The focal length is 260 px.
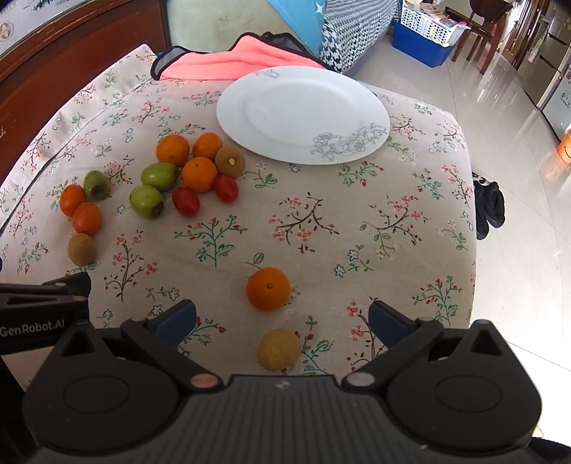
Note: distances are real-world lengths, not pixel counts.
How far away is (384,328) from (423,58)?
1827 millimetres

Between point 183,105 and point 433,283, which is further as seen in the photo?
point 183,105

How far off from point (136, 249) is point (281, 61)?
1.065ft

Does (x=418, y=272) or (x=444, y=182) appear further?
(x=444, y=182)

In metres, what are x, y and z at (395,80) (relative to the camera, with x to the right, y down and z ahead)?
(0.556, -0.777, 1.040)

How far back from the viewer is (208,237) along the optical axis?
20.9 centimetres

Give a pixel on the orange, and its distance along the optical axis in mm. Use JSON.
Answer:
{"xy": [268, 289], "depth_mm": 170}

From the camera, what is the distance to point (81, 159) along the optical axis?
0.814 ft

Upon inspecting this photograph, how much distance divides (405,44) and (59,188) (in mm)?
1872

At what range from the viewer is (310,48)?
14.45 inches

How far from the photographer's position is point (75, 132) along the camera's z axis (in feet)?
0.907

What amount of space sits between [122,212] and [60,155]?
18.7 cm

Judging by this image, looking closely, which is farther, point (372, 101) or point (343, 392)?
point (372, 101)

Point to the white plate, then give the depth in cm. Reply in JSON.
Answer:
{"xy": [303, 110], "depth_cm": 29.1}

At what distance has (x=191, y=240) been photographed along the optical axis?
207mm

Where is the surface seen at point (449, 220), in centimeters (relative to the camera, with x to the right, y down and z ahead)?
(17.7, -2.1, 24.0)

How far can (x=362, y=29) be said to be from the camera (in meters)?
0.639

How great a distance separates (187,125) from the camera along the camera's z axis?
278 mm

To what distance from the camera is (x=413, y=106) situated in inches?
13.44

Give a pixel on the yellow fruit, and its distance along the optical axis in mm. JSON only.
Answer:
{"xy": [278, 350], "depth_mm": 155}
